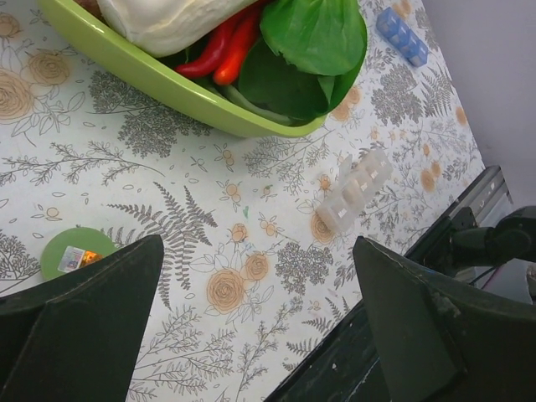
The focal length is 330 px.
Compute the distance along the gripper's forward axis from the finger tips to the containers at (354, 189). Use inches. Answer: 7.4 in
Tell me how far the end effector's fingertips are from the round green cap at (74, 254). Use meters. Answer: 0.156 m
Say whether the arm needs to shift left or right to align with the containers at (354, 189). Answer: Right
